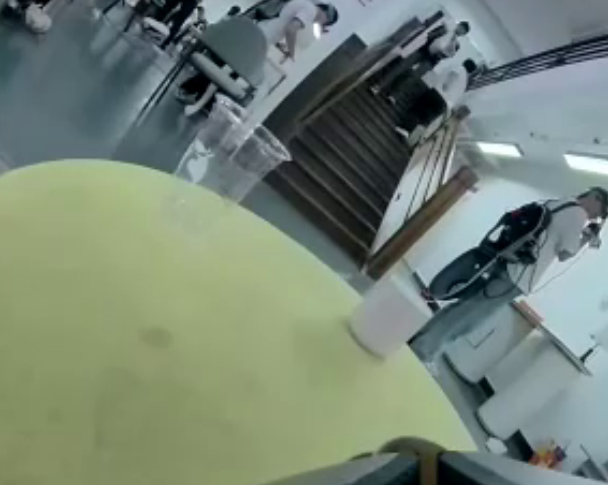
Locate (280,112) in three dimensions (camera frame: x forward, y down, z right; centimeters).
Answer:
(244.5, -94.2, -20.0)

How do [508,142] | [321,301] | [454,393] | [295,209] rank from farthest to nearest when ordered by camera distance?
[508,142], [295,209], [454,393], [321,301]

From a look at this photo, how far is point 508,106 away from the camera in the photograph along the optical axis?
10.621ft

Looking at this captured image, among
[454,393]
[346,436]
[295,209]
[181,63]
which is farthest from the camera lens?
[295,209]

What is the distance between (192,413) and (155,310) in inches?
3.19

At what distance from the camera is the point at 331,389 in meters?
0.29

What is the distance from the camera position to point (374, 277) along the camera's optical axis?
268.0cm

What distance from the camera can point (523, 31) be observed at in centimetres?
432.4

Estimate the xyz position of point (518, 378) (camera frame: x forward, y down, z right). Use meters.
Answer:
(1.581, 0.840, 1.284)

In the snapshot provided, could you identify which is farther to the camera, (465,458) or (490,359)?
(490,359)

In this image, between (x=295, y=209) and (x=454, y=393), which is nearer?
(x=454, y=393)

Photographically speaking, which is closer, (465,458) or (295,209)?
(465,458)

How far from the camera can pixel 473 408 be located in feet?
5.77

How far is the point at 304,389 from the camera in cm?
26.9

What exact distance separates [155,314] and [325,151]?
3.10 m

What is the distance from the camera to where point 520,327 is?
6.731 feet

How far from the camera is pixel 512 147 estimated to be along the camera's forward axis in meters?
3.35

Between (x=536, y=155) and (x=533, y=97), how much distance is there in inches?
40.48

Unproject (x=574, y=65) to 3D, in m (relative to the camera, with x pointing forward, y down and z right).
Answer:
(2.134, -1.754, 2.233)

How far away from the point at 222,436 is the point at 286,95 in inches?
98.40

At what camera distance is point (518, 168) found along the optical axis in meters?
3.83

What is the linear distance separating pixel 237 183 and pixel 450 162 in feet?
10.88

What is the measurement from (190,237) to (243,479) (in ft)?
0.77
